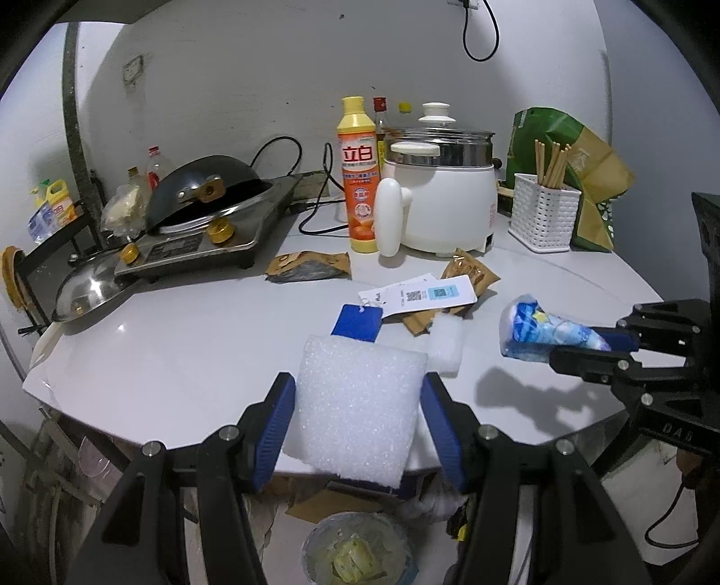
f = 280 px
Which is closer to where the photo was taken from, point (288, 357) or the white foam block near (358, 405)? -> The white foam block near (358, 405).
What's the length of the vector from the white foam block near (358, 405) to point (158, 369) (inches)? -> 11 inches.
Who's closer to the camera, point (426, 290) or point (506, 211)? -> Point (426, 290).
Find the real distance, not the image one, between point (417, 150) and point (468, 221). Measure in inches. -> 5 inches.
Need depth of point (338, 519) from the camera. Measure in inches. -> 18 inches.
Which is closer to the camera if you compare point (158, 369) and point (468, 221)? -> Point (158, 369).
